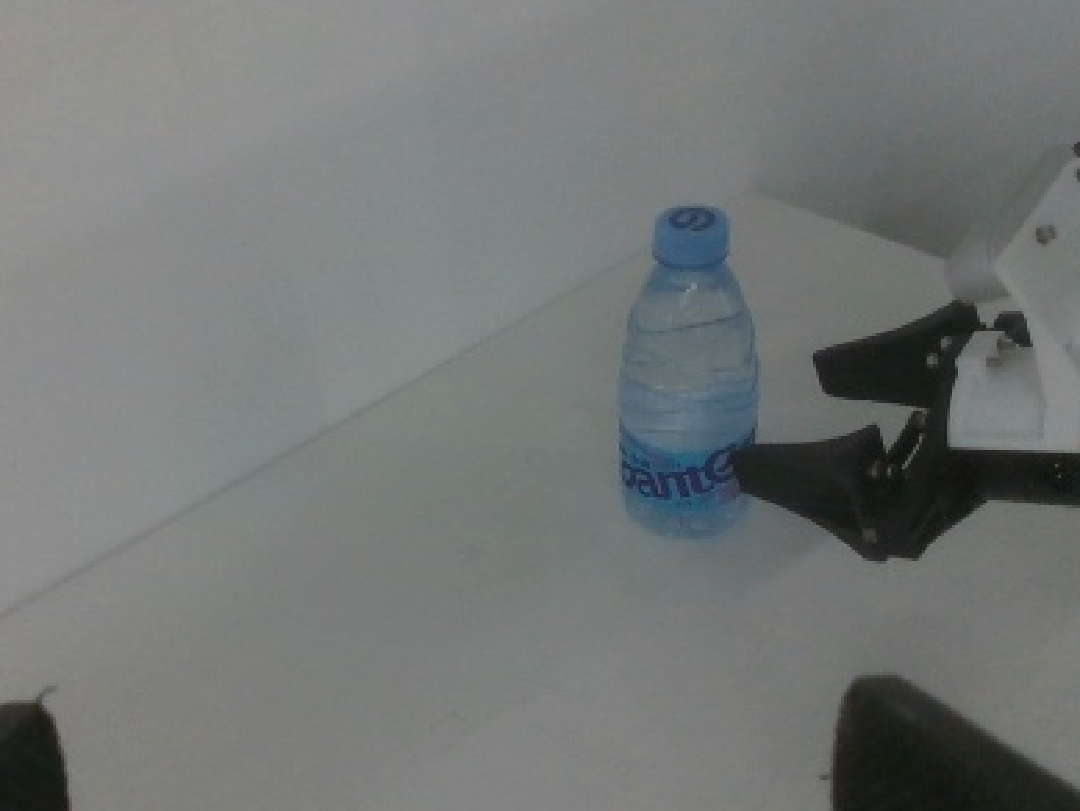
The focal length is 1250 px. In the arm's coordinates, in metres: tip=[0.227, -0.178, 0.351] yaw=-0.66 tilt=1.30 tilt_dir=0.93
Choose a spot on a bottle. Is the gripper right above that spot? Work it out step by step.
Bottle: at (692, 334)
Spot straight below the gripper: below the image
Gap right in the image ≈ 0.102 m
Gap up in the image ≈ 0.384 m
Image right, in the arm's axes = (cos(yaw), sin(yaw)) = (cos(-0.66), sin(-0.66)) = (0.790, -0.613)
Image up, in the arm's axes = (-sin(yaw), cos(yaw)) = (0.613, 0.790)
Move = gap right · image right + gap up · image up = 0.102 · (0.790, -0.613) + 0.384 · (0.613, 0.790) = (0.316, 0.241) m
Goal = tip + move = (0.227, -0.178) + (0.316, 0.241) = (0.543, 0.063) m
Distance to move = √(0.316² + 0.241²) = 0.397 m
Lined up (within 0.02 m)? 0.397 ≥ 0.02, so no
